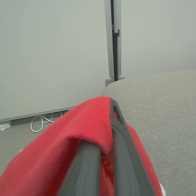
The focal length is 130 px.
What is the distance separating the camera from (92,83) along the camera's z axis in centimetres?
78.9

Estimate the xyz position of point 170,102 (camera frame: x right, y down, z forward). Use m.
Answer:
(0.186, 0.012, 0.327)

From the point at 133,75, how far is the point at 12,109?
74.1 cm

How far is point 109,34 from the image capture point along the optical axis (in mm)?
657

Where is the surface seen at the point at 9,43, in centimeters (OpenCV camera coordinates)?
(-40.5, -24.8, 62.2)

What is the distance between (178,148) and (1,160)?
2.609ft

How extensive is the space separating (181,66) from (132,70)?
0.331 metres

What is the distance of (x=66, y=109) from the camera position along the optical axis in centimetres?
85.5

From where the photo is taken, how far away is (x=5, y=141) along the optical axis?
775 millimetres

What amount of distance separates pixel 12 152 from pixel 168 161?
0.769 metres

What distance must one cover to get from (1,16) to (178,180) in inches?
31.40

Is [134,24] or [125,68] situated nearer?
[134,24]

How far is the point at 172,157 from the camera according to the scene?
0.216m

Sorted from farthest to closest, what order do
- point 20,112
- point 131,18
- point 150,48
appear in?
point 20,112 → point 150,48 → point 131,18

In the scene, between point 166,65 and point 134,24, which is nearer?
point 134,24

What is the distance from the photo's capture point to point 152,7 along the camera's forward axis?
60.6cm

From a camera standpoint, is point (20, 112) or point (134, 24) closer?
point (134, 24)

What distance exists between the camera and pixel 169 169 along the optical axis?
0.665 ft

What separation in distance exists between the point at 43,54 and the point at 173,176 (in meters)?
0.696

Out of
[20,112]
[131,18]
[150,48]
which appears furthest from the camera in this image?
[20,112]

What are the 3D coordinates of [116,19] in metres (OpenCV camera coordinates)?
(0.086, -0.378, 0.626)

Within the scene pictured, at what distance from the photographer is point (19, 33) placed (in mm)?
607

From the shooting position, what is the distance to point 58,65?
705 mm
